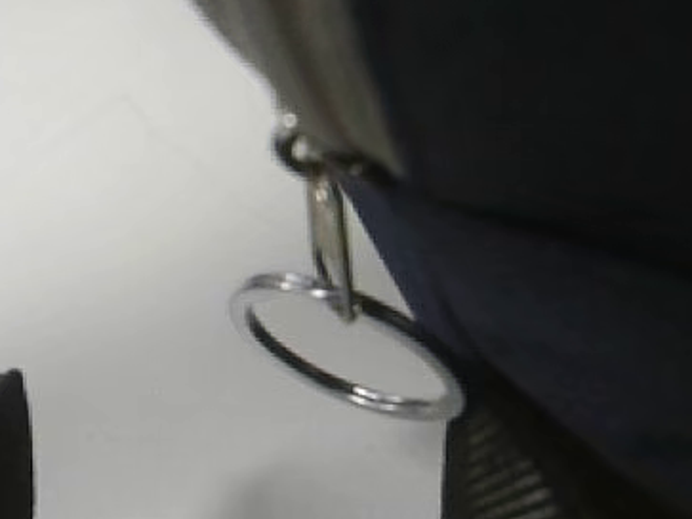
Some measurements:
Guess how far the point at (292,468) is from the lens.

Roughly 175 mm

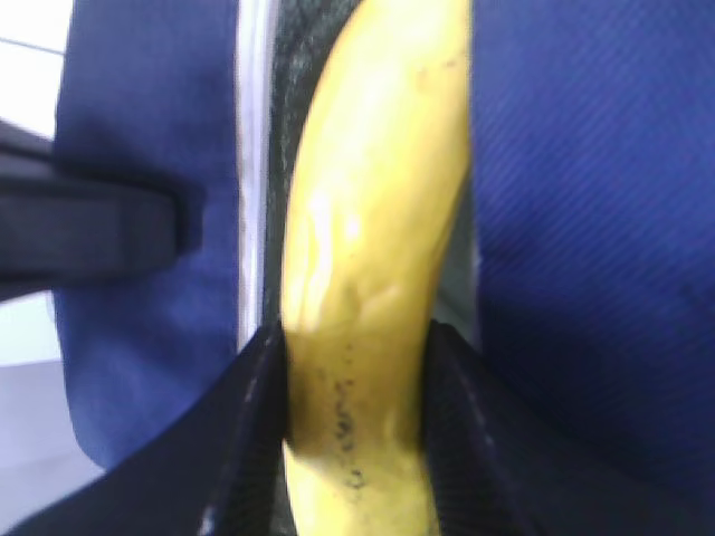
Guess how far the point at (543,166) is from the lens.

Roughly 84 mm

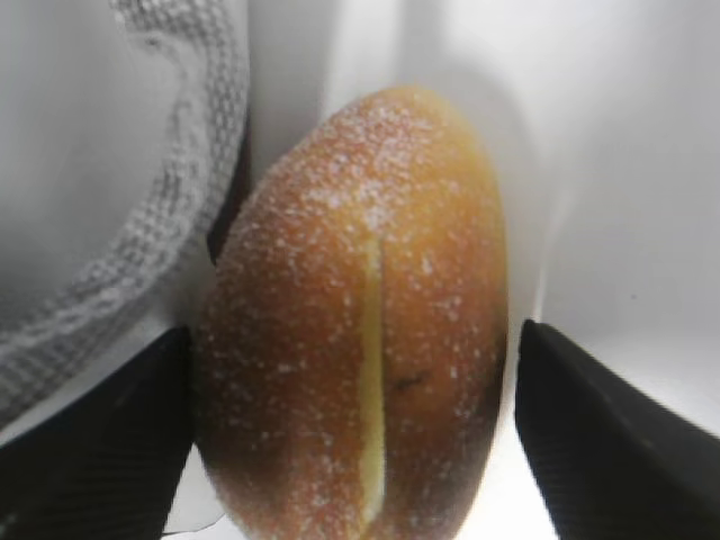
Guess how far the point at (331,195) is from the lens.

Roughly 103 mm

